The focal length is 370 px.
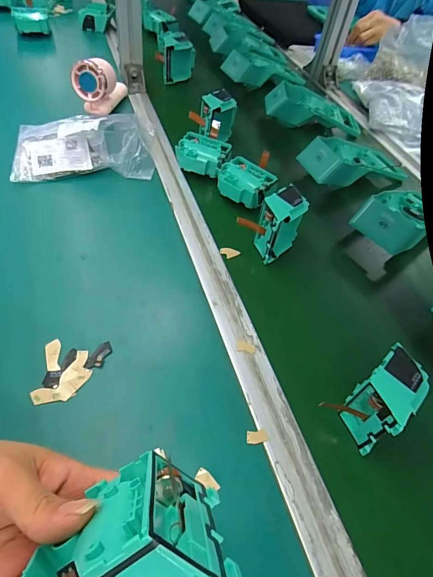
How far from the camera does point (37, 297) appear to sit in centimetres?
39.8

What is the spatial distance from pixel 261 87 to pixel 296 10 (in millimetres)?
580

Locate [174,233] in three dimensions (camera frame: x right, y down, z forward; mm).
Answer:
(-55, -72, 479)

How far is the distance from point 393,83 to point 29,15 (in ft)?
2.636

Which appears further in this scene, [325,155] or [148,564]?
[325,155]

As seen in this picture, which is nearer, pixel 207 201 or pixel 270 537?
pixel 270 537

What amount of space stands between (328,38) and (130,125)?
0.569m

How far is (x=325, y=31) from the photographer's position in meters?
0.831

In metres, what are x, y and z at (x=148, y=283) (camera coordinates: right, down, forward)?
(-0.079, -0.006, 0.426)

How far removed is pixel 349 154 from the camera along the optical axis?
635mm

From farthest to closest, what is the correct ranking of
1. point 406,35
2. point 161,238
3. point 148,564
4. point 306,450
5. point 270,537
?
point 406,35 > point 161,238 > point 306,450 > point 270,537 > point 148,564

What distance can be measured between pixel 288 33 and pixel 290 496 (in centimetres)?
134.9

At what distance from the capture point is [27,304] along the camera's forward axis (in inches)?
15.35

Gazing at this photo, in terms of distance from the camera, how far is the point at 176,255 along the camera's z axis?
454mm

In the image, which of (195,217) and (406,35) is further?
(406,35)

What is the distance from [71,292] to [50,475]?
0.241 metres

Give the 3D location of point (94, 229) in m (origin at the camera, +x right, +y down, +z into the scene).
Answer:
(-0.156, -0.076, 0.469)

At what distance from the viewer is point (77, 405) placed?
1.076ft

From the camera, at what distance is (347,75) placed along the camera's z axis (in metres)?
0.875

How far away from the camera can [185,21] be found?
99.7 centimetres

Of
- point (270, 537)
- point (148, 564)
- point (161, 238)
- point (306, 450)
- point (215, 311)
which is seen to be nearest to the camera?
point (148, 564)

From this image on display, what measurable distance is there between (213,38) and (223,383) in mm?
916

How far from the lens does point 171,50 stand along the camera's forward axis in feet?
2.408
